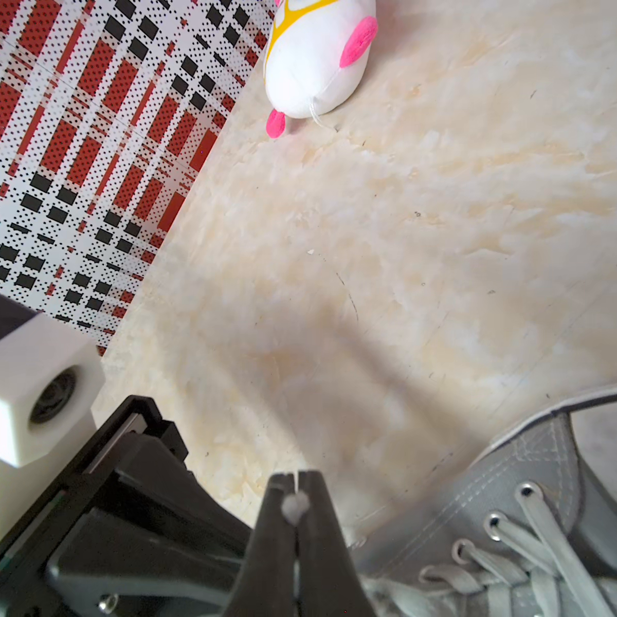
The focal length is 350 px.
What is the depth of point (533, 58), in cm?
22.8
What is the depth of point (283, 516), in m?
0.079
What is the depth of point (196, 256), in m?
0.461
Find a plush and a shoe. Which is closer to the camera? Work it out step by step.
Plush: at (321, 37), depth ≈ 29.2 cm
Shoe: at (616, 510), depth ≈ 11.3 cm
Comparison: 11.3 < 29.2
Closer to the camera: shoe
